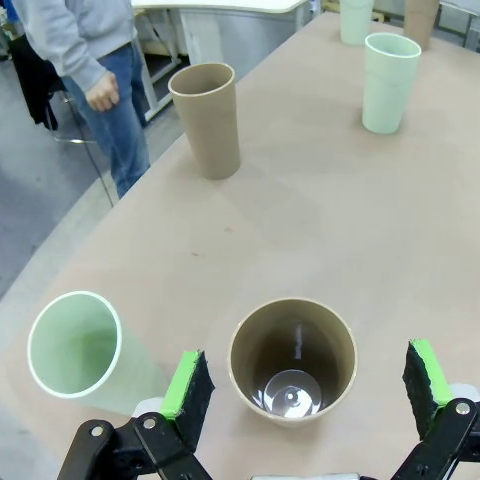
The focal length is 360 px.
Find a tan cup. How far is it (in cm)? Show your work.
Location: (210, 125)
Endpoints: (182, 123), (236, 119)
Size in the image = sqrt((236 - 182)^2 + (123 - 119)^2) = 54 px
Actual size ≈ 7.3 cm
Depth = focal length * actual size / size in the image = 360 * 7.3 / 54 = 48.7 cm
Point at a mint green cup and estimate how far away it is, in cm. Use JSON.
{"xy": [385, 115], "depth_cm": 55.3}
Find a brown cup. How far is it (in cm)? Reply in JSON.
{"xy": [416, 17], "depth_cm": 70.1}
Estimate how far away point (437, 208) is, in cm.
49.4
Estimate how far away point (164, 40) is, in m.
2.42
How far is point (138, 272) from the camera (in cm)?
46.0
